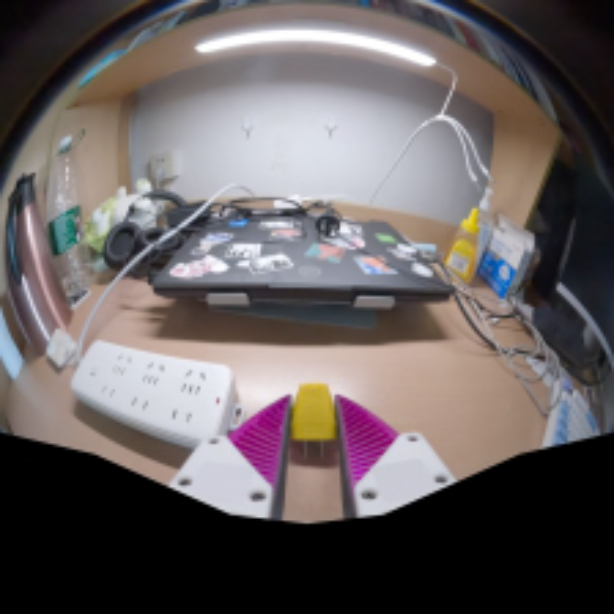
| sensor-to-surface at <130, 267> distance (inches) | 10.0 |
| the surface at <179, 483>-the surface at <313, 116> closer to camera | surface at <179, 483> |
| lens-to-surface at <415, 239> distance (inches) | 19.8 |
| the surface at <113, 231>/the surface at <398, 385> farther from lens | surface at <113, 231> |
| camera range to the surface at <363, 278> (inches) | 10.1 |
